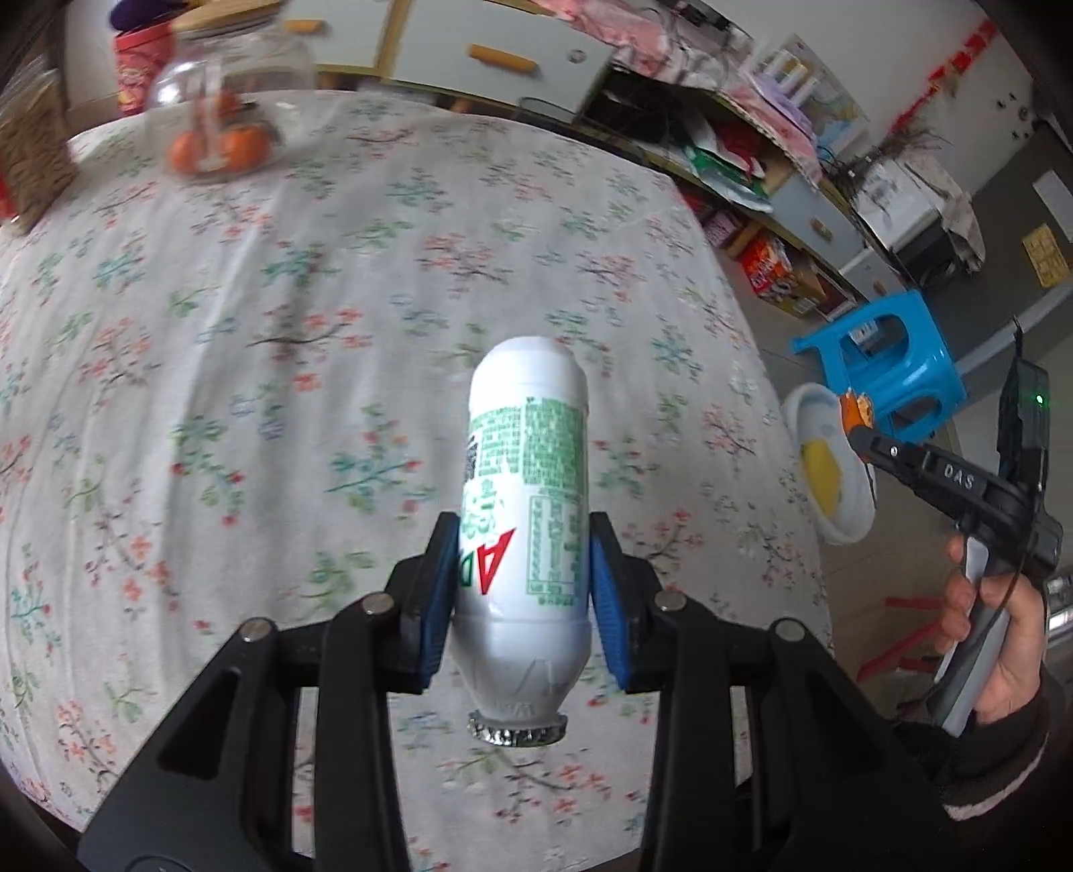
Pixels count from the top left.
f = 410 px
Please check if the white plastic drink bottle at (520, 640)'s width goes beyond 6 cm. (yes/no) No.
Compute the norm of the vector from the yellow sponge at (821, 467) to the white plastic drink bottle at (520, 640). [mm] 418 mm.
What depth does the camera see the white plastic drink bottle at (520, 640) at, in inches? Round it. 3 in.
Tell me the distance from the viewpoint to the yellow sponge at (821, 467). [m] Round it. 0.35 m.
